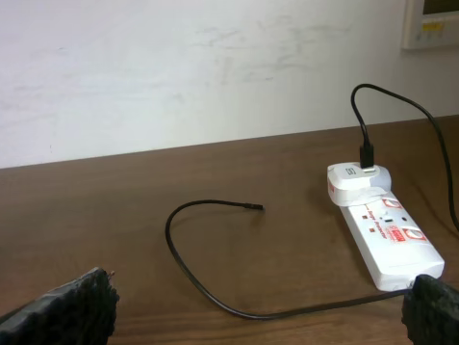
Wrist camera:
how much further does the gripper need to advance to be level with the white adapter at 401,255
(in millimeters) 162 mm.
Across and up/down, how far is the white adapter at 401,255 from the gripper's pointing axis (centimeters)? Right: 12.9 cm, then down: 12.1 cm.
